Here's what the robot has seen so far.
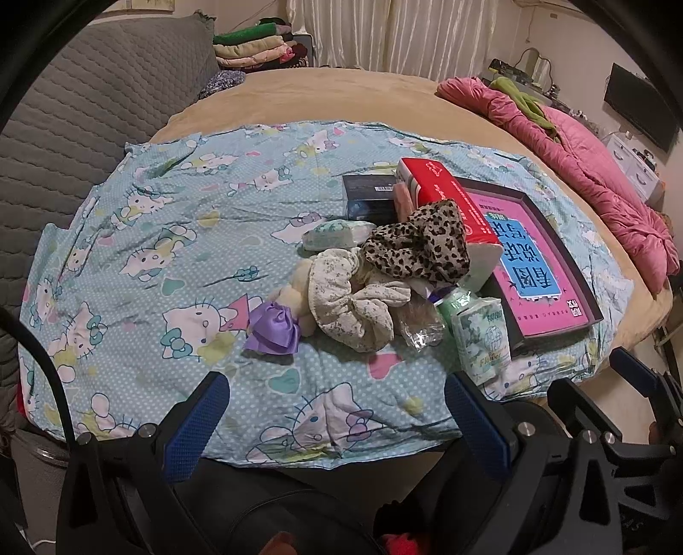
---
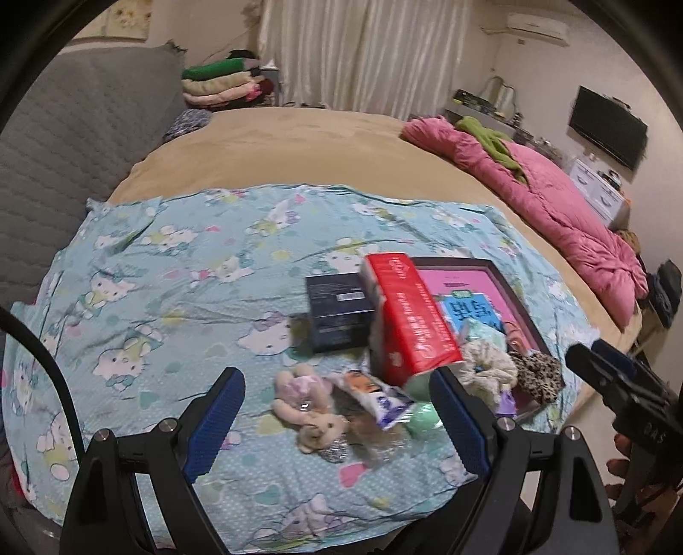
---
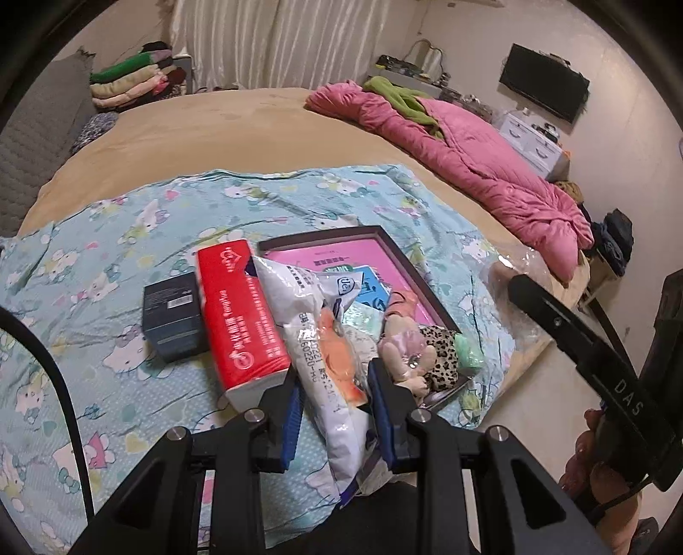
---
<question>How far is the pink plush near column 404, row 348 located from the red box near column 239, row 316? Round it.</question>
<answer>about 17 centimetres</answer>
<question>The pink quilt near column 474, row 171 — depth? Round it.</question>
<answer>about 69 centimetres</answer>
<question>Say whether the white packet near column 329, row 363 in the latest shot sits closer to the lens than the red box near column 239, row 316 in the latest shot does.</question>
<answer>yes</answer>
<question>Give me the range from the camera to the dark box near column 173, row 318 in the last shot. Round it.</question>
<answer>about 24 centimetres</answer>
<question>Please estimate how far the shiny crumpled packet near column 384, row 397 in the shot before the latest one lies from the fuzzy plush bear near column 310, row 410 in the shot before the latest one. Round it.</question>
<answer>about 8 centimetres</answer>
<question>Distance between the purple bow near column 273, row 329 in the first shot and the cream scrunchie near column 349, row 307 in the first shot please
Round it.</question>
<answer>about 7 centimetres</answer>
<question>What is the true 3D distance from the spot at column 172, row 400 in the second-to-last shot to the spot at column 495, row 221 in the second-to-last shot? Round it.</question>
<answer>about 86 centimetres</answer>
